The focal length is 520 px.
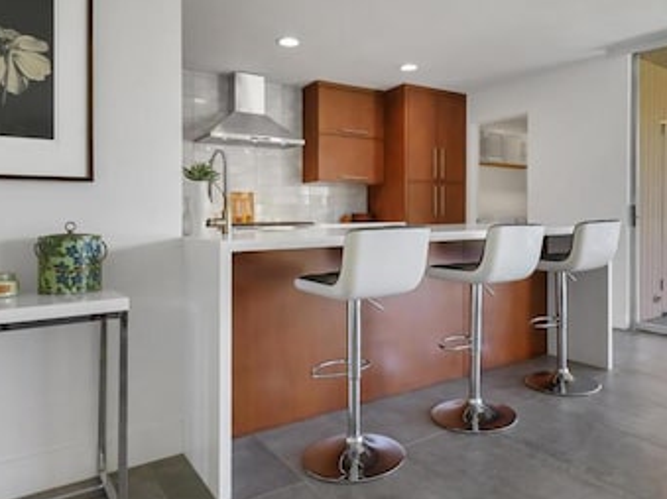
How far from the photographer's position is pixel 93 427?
7.00 feet

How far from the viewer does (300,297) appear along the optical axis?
2534mm

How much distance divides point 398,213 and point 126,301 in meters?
4.01

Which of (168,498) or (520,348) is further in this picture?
(520,348)

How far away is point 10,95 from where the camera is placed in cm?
192

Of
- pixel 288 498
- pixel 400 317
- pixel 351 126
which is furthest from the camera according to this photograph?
pixel 351 126

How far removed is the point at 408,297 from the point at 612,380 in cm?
131

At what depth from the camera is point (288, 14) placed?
3478mm

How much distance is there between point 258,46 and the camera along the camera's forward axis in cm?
420

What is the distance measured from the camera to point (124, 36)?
6.83 ft

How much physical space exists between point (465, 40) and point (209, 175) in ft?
8.54

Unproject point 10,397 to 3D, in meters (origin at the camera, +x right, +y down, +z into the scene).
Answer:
(-1.09, 0.50, 2.00)

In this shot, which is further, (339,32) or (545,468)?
(339,32)

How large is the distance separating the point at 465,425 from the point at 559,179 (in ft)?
9.77

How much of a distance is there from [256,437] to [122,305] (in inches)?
40.2

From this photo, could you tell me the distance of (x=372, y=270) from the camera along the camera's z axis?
1886mm

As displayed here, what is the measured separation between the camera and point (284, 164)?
555cm

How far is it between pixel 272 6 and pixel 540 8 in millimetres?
1768

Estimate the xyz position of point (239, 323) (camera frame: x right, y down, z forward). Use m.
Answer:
(-0.40, 0.32, 2.42)

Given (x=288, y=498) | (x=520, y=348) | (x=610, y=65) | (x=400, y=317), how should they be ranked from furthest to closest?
(x=610, y=65)
(x=520, y=348)
(x=400, y=317)
(x=288, y=498)

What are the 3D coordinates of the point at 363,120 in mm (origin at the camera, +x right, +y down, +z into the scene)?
(351, -1409, 5536)

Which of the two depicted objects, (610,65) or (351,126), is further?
(351,126)

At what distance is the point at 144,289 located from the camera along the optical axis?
2173 millimetres
